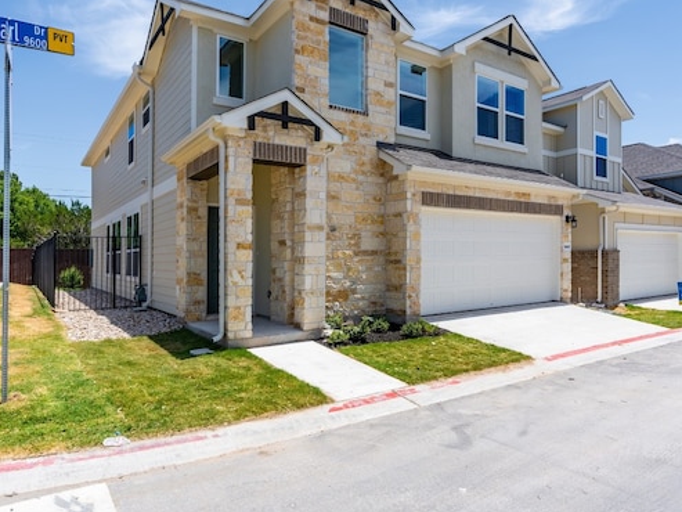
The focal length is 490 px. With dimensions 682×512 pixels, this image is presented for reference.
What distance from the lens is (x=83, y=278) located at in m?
24.1

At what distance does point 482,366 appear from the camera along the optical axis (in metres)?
8.52

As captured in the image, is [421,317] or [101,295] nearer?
[421,317]

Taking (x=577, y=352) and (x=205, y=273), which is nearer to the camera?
(x=577, y=352)

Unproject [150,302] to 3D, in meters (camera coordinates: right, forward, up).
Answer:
(-5.55, 13.97, -1.35)

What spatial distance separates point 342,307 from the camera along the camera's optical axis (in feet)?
36.5

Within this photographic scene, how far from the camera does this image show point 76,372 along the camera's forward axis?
24.0 feet

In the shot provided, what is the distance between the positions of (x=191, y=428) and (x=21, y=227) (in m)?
42.5

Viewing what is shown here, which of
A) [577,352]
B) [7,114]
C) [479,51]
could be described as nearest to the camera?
[7,114]

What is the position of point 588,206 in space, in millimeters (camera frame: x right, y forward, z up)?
(8252, 16393, 1632)

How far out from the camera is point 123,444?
4901mm

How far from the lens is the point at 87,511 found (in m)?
3.70

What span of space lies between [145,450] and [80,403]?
1717 mm

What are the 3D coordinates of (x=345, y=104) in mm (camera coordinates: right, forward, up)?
(95, 11576, 3593)

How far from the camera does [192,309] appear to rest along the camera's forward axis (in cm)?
1112

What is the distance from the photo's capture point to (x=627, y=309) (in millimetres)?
15254

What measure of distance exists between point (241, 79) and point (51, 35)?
6612mm

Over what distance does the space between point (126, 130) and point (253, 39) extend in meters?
7.68

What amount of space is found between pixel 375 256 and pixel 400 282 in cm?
90

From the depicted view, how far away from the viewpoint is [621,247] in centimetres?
1730

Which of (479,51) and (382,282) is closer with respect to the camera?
(382,282)

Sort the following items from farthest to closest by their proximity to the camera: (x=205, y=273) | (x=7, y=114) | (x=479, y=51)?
(x=479, y=51) → (x=205, y=273) → (x=7, y=114)

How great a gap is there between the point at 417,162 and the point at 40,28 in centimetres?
771
